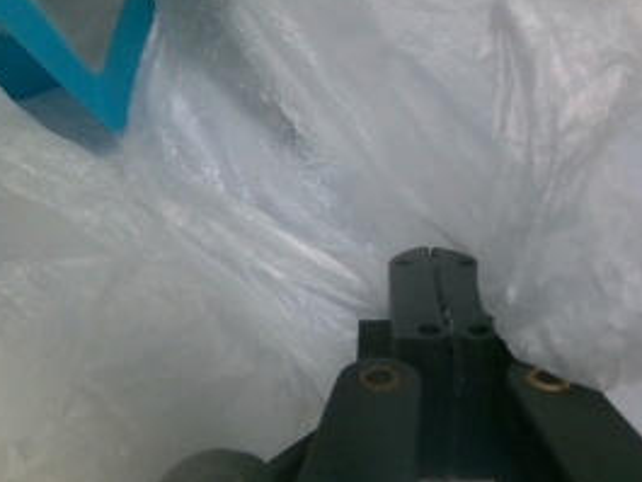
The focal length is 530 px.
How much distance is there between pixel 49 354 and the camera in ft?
0.309

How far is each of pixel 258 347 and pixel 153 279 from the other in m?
0.023

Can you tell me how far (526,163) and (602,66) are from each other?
0.041 m

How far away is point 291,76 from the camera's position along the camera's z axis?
124 millimetres

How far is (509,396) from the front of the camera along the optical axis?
0.066 meters

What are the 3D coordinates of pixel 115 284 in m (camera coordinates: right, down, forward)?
(-0.036, 0.008, 0.098)

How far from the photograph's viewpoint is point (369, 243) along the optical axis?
0.347 ft

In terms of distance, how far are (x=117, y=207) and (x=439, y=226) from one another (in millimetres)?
62

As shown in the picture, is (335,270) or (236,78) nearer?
(335,270)

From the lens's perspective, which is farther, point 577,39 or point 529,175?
point 577,39

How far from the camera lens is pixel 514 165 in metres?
0.109

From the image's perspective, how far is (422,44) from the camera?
0.132m

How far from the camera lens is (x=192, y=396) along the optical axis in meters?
0.091

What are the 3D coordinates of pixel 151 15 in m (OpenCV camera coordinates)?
(-0.039, -0.053, 0.131)

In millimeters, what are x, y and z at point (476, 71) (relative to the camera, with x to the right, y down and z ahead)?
(38, -42, 127)

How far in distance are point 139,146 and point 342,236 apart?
1.80 inches

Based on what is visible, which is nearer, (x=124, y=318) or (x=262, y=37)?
(x=124, y=318)

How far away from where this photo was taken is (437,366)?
0.250ft

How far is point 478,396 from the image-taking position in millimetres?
75

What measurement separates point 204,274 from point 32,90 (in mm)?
48
